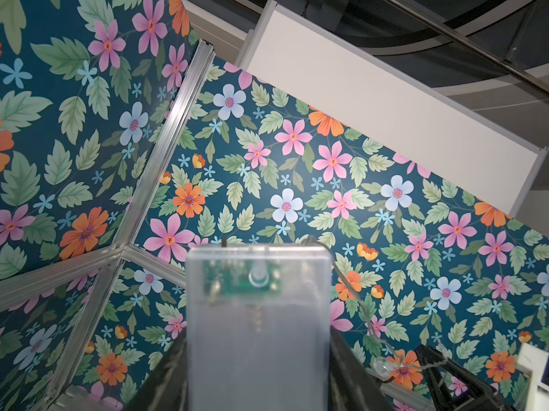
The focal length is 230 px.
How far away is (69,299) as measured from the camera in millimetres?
520

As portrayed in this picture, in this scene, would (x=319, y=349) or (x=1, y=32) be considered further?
(x=1, y=32)

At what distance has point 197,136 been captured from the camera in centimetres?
59.9

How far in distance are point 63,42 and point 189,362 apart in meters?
0.368

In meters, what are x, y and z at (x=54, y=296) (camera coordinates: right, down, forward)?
(-0.466, 0.181, 0.461)

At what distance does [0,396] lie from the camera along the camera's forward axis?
43.6 cm

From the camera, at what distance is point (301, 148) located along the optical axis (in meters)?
0.614

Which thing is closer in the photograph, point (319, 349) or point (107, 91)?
point (319, 349)

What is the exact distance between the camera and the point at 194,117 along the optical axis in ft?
1.951

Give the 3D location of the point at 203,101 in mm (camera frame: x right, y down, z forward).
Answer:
(-187, -253, 593)

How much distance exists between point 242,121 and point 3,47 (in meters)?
0.433

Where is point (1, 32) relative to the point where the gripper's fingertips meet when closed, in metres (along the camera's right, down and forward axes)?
(-0.253, -0.205, 0.110)

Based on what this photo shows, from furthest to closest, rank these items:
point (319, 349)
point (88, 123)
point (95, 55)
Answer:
point (88, 123), point (95, 55), point (319, 349)

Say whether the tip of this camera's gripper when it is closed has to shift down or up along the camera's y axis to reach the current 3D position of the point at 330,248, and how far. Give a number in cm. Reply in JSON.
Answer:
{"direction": "down", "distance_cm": 6.0}

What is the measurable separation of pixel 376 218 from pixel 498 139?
0.494 m

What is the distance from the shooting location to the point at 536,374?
10.54 inches

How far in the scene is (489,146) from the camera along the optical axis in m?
0.755

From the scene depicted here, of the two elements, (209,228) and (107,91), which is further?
(209,228)

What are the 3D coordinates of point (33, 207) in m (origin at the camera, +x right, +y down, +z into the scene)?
(-0.356, 0.002, 0.321)

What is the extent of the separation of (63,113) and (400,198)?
72.0 centimetres

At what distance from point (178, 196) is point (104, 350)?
467mm

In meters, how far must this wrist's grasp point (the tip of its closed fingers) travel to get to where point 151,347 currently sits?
0.719

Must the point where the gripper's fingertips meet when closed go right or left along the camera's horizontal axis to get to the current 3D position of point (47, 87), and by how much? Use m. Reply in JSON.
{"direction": "left", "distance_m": 0.270}

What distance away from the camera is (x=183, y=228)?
617 mm

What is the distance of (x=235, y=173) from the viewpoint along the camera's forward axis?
24.07 inches

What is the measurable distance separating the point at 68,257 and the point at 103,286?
0.202 m

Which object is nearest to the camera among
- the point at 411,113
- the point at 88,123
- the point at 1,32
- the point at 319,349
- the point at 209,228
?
the point at 319,349
